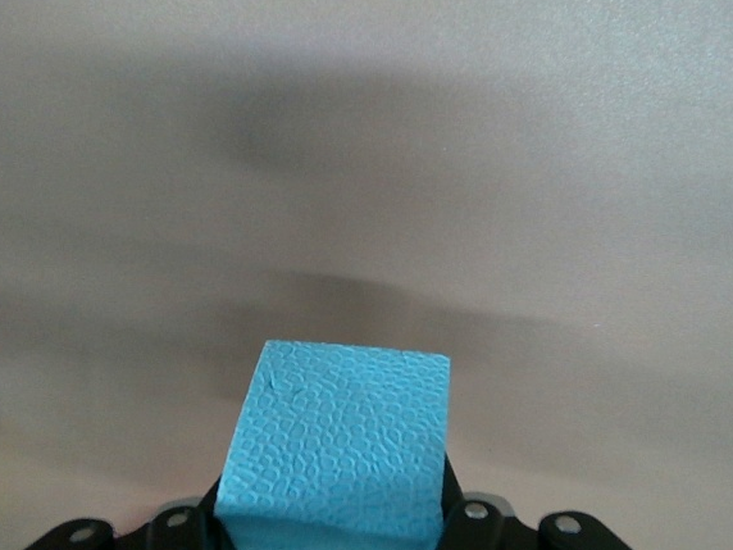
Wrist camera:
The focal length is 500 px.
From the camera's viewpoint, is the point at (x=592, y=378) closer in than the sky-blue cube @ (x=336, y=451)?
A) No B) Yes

A)

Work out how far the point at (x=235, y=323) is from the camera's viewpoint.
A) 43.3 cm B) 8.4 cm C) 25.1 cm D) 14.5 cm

C)

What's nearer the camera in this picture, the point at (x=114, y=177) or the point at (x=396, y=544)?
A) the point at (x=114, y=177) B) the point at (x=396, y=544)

B)

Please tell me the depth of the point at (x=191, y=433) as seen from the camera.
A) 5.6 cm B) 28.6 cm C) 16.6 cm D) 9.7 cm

B)

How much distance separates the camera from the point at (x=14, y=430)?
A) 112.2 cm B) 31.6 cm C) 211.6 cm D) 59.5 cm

B)

